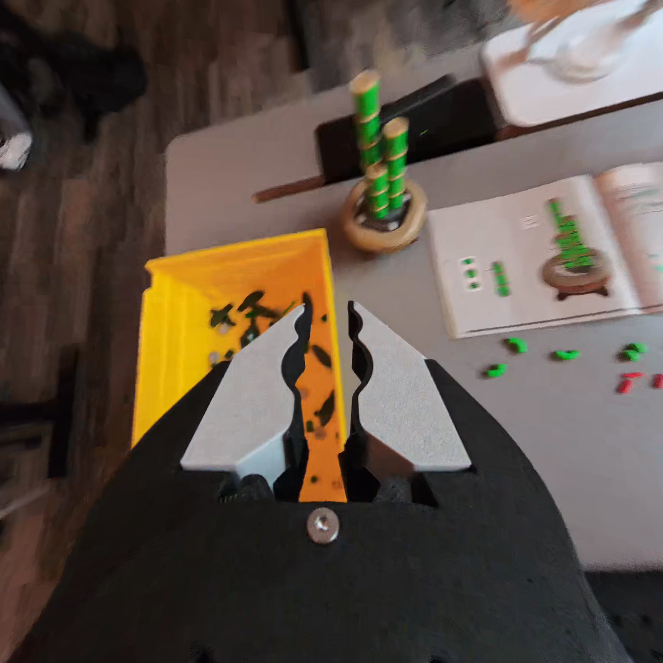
the green bamboo-stalk model at column 382, row 179 depth value: 271 millimeters
z offset the surface at column 261, row 444 from the surface at column 223, row 562: 22 millimeters
closest to lens, the surface at column 58, row 516 or the surface at column 347, row 0: the surface at column 58, row 516
more distant of the surface at column 69, row 180 / the surface at column 616, row 311: the surface at column 69, row 180
